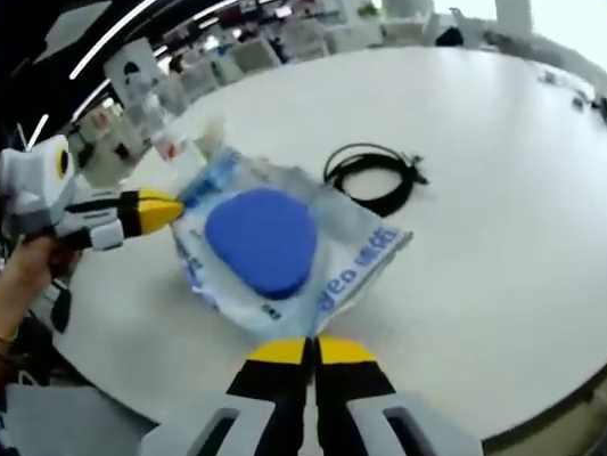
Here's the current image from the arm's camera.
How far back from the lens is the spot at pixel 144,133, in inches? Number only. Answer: 93
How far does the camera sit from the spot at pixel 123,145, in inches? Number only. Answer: 136
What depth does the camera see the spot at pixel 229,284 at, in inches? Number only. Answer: 7
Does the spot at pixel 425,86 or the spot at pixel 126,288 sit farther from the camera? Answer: spot at pixel 425,86
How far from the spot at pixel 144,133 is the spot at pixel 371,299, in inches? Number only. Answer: 127
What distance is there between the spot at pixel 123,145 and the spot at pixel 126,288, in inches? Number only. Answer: 188
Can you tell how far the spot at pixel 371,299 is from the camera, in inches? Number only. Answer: 8
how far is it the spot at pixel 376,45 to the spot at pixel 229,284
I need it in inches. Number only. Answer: 132
